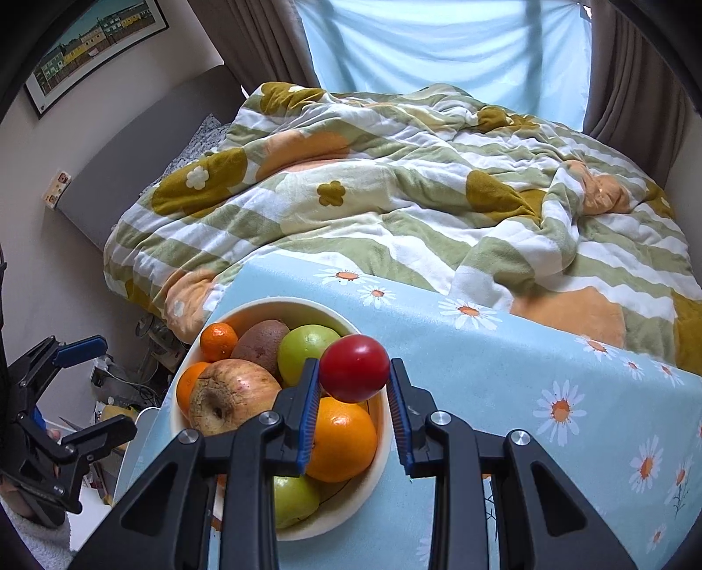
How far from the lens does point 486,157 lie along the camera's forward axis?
0.591 metres

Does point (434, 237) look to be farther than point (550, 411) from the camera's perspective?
Yes

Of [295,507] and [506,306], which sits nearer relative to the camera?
[295,507]

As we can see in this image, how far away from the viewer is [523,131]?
583 mm

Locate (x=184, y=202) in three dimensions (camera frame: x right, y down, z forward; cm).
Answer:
(-49.6, -28.9, 65.1)

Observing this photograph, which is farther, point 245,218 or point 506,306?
point 245,218

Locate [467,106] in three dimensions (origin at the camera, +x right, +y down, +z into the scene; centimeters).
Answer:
(39.4, -66.1, 68.2)

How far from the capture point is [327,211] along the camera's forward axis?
57.7 cm

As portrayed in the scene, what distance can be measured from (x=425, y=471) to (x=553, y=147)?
0.871 metres

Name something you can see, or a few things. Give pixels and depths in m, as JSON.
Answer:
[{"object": "bowl", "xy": [382, 448], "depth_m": 0.150}, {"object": "red plum", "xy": [354, 368], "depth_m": 0.101}]

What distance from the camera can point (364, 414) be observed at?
159 millimetres

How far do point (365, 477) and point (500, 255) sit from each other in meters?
0.348

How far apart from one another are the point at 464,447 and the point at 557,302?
1.374 feet

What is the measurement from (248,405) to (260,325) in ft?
0.282

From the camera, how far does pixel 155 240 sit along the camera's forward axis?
63.2 cm

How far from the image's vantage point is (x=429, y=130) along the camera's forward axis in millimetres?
612

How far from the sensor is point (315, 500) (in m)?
0.141

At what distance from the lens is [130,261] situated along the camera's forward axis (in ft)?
2.100
